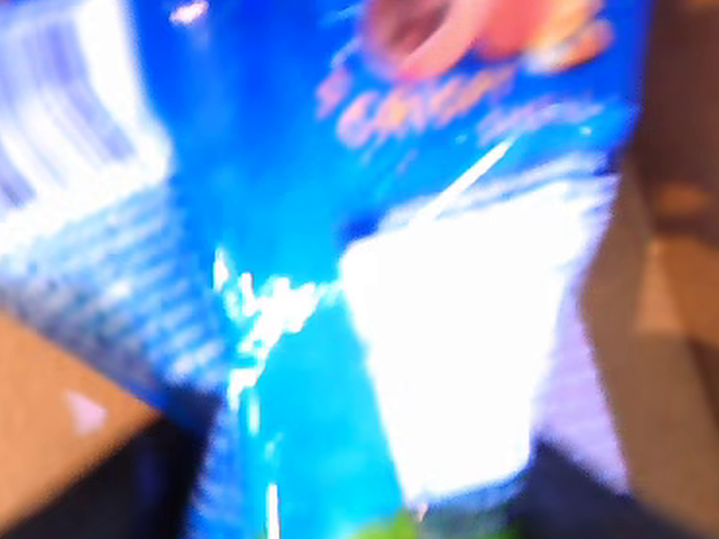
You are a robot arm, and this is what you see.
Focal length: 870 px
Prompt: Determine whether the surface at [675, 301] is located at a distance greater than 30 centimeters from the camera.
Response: No.

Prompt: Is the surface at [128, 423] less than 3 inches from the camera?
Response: No.

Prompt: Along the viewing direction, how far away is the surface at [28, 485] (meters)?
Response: Around 0.135 meters.

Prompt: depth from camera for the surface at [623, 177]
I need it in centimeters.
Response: 15.6 centimeters from the camera.

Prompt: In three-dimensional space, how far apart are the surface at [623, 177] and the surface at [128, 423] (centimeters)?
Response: Around 9.4 centimeters, point to point.

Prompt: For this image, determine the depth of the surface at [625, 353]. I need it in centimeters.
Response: Roughly 15.1 centimeters.

